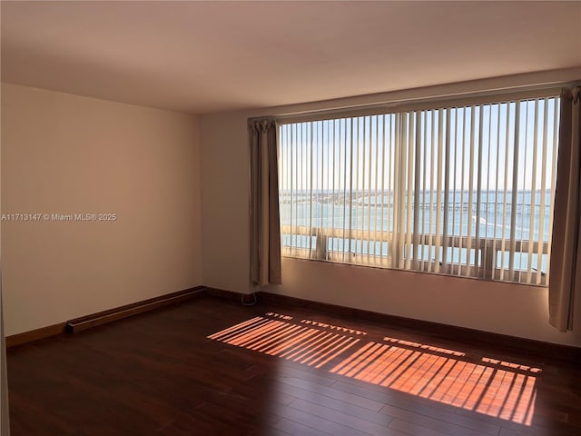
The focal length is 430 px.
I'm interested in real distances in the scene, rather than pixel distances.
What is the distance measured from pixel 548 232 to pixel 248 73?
9.39 ft

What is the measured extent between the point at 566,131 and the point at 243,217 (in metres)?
3.51

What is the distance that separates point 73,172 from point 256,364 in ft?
8.75

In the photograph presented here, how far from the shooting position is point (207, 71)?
3453 mm

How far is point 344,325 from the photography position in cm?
448

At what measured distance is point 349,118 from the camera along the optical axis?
4602 mm

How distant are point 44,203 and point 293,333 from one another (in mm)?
2727

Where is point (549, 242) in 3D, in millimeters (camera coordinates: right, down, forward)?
(2193, 204, 3611)

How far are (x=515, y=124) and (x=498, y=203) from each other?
693 millimetres

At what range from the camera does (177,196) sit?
547 cm

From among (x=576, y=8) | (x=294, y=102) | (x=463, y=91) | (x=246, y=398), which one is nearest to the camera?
(x=576, y=8)

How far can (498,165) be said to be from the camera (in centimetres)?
377

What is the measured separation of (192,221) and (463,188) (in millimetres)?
3419

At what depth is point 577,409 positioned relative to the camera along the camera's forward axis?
2807mm

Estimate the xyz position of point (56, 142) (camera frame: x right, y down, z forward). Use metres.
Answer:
(-2.28, -0.74, 4.16)

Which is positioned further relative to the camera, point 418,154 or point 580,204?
point 418,154

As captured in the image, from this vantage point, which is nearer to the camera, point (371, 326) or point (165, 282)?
point (371, 326)

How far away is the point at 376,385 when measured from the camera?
3.14 meters

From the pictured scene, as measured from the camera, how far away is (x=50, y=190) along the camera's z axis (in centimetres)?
414

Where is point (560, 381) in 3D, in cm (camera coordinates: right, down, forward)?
(202, 123, 320)

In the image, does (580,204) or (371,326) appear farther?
(371,326)

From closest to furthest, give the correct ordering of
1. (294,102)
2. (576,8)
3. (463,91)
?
(576,8), (463,91), (294,102)

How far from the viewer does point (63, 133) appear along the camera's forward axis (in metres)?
4.21
